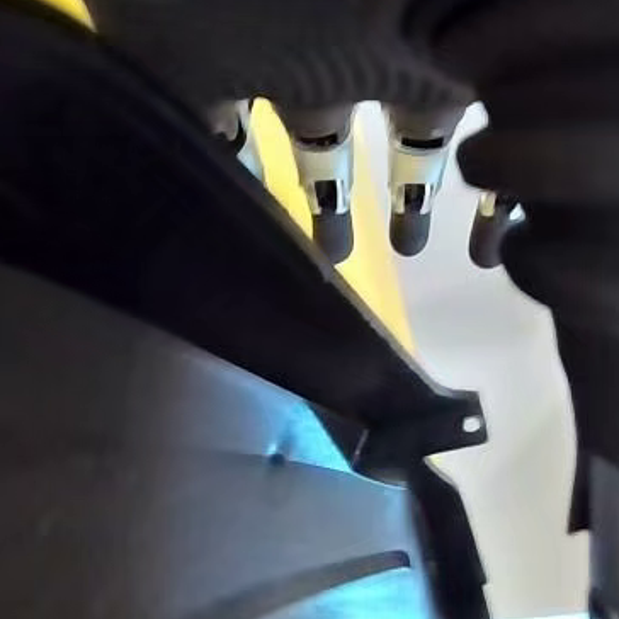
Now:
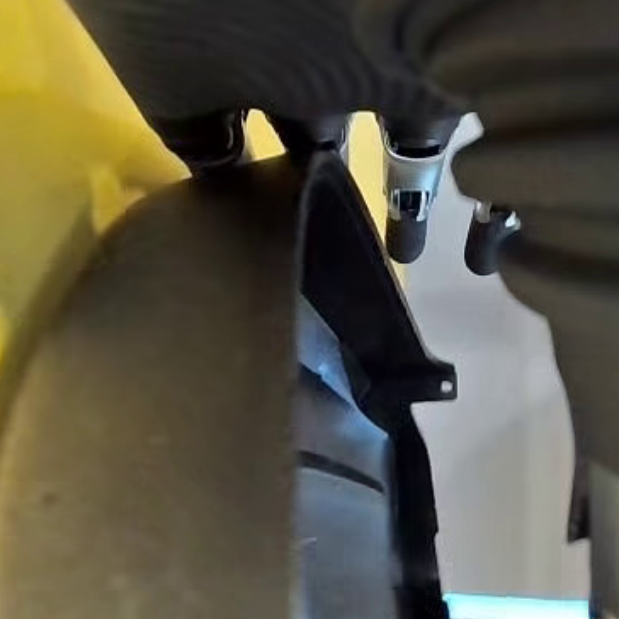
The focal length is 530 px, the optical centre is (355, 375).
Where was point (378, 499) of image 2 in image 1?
[404, 583]
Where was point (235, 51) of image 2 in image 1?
on the gripper
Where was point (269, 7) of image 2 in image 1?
on the gripper
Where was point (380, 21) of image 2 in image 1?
on the gripper
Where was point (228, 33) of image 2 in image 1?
on the gripper
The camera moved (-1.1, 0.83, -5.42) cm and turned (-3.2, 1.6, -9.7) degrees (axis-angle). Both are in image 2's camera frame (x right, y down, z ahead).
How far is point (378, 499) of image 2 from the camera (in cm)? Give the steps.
In image 1: (404, 583)
Lens distortion: small
With the camera's turn undone = (404, 583) rotated by (3.2, -1.6, 9.7) degrees = (356, 553)
Shift in y = 553 - 499 = 54 px
Pixels from centre = 553 - 375 = 178 px
Depth = (focal length × move down - pixels from centre × move ahead) / shift = (530 × 0.83 - 178 × (-5.42)) / 54 = (439.9 - (-964.76)) / 54 = 1404.66 / 54 = 26.0 cm
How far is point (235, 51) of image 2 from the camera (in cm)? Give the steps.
In image 1: it moves with the camera, so can't triangulate
Estimated depth ≈ 7.2 cm
